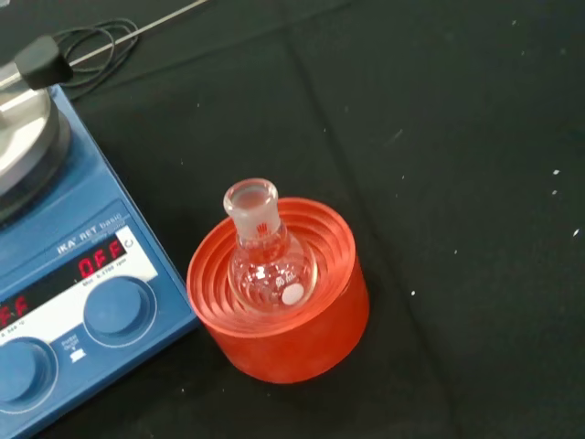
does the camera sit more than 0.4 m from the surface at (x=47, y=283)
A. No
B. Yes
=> A
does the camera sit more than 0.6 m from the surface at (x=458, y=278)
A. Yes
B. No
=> B
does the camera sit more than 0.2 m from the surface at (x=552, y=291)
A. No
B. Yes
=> B
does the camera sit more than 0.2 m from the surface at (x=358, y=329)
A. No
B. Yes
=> B
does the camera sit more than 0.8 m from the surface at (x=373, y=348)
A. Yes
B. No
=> B
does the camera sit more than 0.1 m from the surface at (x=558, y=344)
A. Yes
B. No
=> A
